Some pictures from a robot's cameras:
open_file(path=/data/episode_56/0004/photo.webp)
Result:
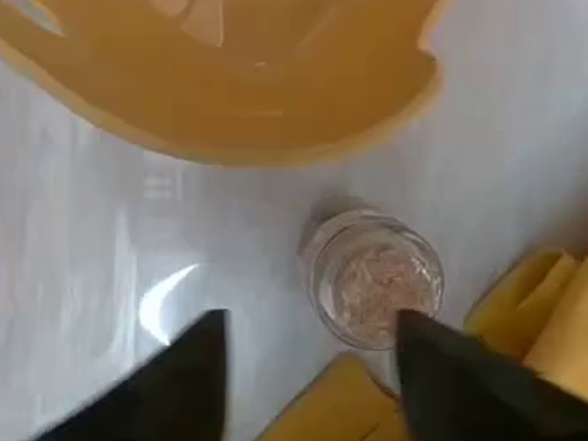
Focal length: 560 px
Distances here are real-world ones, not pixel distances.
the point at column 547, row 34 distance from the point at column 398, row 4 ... 6 cm.
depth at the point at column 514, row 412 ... 7 cm.
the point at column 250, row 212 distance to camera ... 21 cm.
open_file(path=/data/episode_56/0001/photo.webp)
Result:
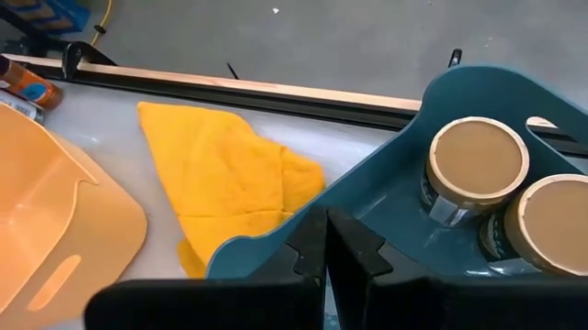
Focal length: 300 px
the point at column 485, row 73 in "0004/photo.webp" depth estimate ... 21 cm.
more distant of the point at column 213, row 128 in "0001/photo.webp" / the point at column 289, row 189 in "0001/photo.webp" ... The point at column 213, row 128 in "0001/photo.webp".
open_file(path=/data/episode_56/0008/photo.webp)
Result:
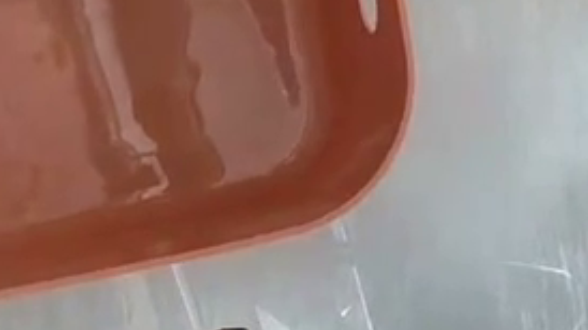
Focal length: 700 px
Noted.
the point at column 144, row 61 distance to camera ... 34 cm.
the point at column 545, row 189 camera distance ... 34 cm.
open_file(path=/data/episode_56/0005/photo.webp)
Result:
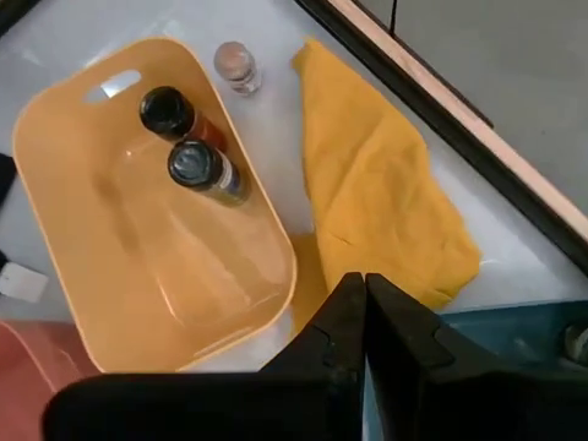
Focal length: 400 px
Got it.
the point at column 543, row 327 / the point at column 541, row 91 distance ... 112 cm.
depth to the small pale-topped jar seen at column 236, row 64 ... 41 cm.
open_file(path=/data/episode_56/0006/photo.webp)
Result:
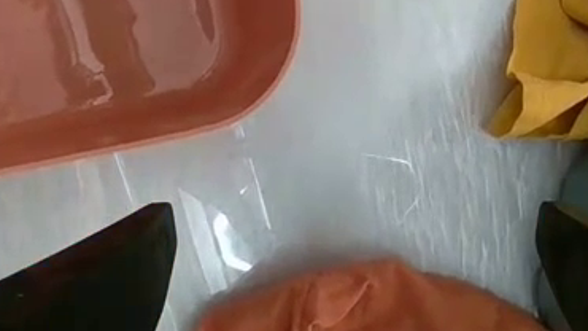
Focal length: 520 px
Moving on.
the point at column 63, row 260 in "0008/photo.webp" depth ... 27 cm.
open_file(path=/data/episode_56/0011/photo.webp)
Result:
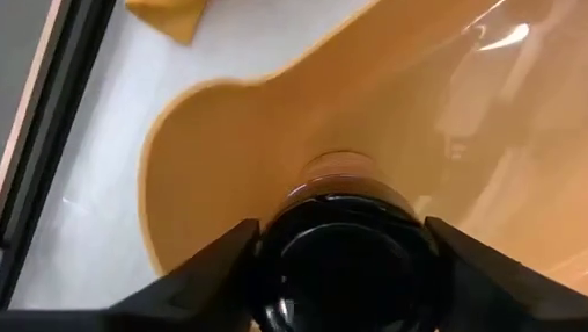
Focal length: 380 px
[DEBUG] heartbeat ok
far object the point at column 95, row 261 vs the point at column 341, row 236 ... The point at column 95, row 261.
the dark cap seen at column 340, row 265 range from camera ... 8 cm.
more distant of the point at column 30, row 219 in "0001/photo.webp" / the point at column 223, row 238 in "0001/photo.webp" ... The point at column 30, row 219 in "0001/photo.webp".
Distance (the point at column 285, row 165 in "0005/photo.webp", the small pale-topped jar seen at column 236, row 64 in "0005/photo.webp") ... 12 cm.
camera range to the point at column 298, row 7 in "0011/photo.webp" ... 22 cm.
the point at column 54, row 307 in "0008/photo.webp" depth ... 33 cm.
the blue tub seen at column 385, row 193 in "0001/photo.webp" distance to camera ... 31 cm.
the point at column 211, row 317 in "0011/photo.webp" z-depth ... 6 cm.
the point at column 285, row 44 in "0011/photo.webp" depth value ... 22 cm.
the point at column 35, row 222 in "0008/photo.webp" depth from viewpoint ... 33 cm.
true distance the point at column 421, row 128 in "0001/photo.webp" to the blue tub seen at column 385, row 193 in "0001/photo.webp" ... 8 cm.
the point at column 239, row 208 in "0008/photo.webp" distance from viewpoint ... 31 cm.
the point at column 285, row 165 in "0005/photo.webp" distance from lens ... 45 cm.
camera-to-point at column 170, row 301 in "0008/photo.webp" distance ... 33 cm.
